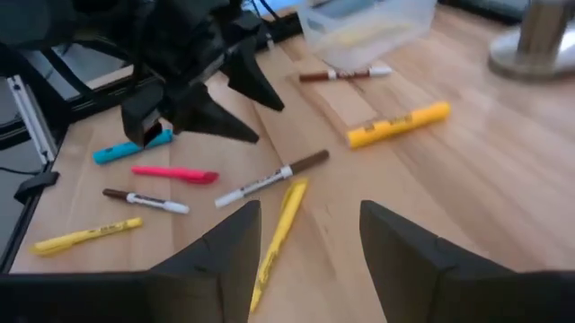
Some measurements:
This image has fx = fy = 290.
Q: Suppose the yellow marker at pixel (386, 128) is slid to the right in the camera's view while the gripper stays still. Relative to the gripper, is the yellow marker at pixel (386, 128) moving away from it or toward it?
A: away from it
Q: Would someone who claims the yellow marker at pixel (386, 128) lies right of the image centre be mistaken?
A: no
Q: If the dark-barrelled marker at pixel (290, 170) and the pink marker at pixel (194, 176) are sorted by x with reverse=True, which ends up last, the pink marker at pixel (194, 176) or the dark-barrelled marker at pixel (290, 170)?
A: the pink marker
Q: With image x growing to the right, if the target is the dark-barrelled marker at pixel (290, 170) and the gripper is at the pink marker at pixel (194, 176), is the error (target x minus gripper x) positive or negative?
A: positive
